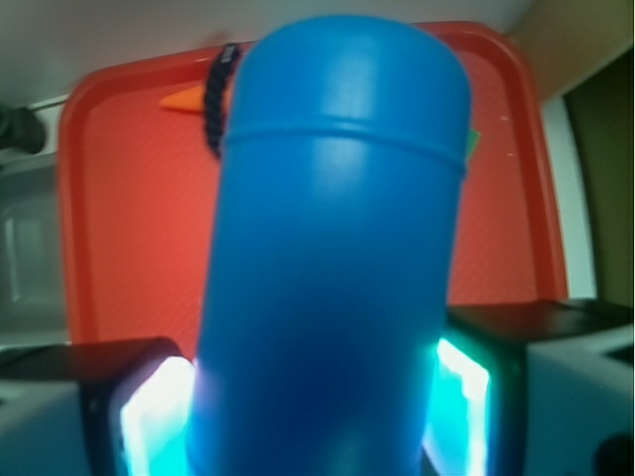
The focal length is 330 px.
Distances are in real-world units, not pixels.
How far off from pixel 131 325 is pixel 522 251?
32.6 centimetres

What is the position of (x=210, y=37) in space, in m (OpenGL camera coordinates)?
(-0.071, 0.161, -0.248)

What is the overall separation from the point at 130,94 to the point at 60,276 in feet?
0.576

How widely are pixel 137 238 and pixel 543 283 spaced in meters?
0.333

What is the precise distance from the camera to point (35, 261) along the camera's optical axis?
0.289 m

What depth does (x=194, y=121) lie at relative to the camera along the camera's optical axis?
27.2 centimetres

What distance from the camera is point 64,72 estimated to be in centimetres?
26.4

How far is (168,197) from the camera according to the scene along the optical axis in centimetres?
27.1

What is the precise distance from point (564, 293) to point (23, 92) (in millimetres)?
499

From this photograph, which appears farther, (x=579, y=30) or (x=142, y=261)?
(x=142, y=261)

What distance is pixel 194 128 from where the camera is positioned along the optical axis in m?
0.272

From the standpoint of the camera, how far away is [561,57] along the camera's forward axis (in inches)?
8.25

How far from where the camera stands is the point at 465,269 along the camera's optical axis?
257 mm

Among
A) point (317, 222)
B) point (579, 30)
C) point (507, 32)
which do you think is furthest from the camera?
point (507, 32)

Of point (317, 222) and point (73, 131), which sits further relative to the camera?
point (73, 131)

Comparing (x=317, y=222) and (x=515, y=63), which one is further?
(x=515, y=63)

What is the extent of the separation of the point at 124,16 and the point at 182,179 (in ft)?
0.409

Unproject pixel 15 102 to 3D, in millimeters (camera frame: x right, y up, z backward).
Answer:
(-277, 136, -287)

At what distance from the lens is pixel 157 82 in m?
0.272

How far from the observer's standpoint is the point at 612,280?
24.1cm

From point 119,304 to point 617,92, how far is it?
0.419 meters

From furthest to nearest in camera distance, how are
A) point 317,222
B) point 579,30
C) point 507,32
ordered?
point 507,32, point 579,30, point 317,222

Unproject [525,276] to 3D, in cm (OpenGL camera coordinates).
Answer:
(18.0, -2.7, -25.4)
